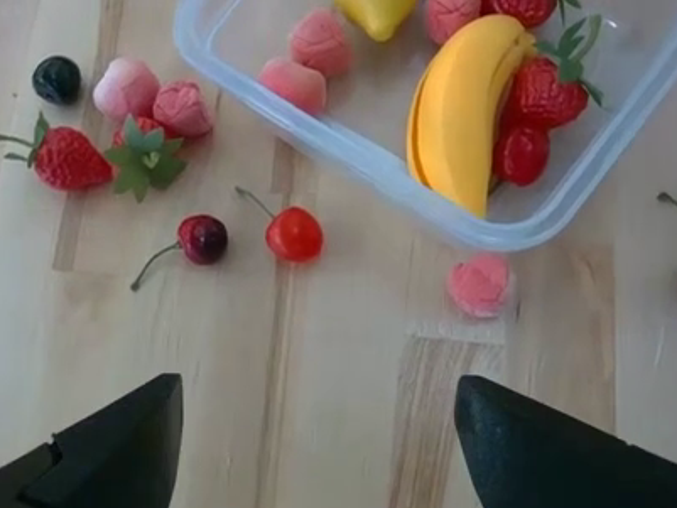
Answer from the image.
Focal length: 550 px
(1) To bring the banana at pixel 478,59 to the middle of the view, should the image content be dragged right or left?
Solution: left
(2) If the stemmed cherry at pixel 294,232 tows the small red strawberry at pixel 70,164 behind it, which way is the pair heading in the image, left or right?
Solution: right
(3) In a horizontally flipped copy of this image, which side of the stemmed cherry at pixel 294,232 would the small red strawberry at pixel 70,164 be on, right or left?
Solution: right
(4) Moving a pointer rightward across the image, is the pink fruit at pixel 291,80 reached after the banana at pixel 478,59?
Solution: no
